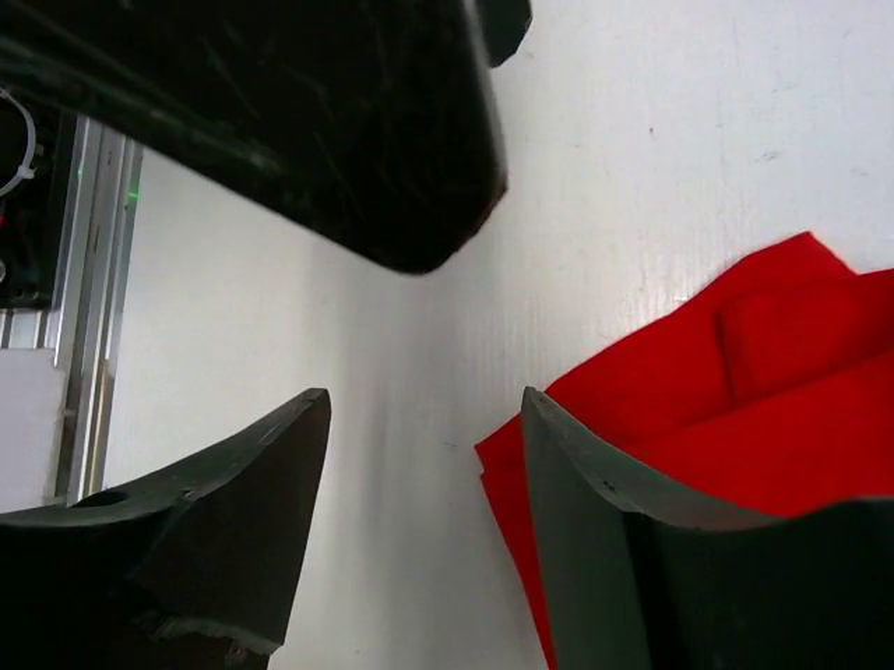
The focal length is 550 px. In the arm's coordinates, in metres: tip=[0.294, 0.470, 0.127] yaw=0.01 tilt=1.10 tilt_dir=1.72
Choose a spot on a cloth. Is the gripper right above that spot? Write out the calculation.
Cloth: pixel (752, 394)
Spot straight below the gripper: (492, 423)
Offset right in the image ≈ 0.101 m
Offset up in the image ≈ 0.009 m
Image right, in the arm's axes = (cos(yaw), sin(yaw)) = (cos(0.01), sin(0.01)) = (1.000, 0.010)
Image up, in the arm's axes = (-sin(yaw), cos(yaw)) = (-0.010, 1.000)
Move = offset right · image right + offset up · image up = 0.101 · (1.000, 0.010) + 0.009 · (-0.010, 1.000) = (0.101, 0.010) m
Goal = tip + move = (0.294, 0.470) + (0.101, 0.010) = (0.395, 0.480) m
Length of the move = √(0.101² + 0.010²) = 0.101 m
Lined up (within 0.02 m)? 0.101 ≥ 0.02, so no
